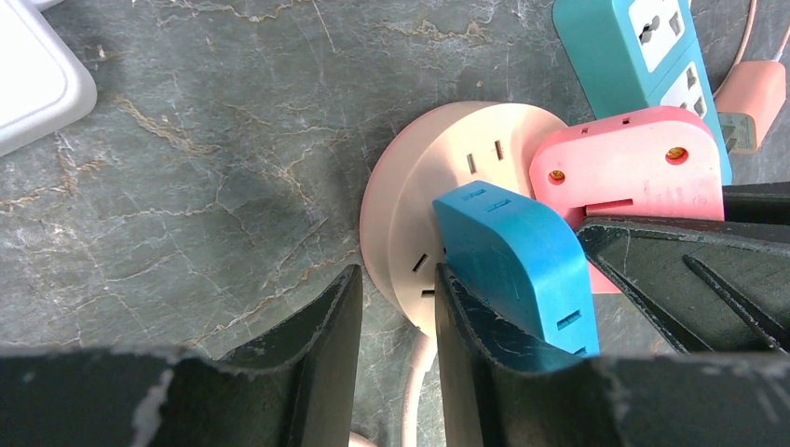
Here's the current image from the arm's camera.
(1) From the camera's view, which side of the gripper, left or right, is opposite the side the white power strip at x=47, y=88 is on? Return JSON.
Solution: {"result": "right"}
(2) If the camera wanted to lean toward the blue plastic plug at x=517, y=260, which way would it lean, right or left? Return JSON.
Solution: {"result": "right"}
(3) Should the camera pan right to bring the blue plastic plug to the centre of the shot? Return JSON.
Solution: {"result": "yes"}
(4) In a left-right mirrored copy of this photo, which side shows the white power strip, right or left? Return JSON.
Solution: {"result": "right"}
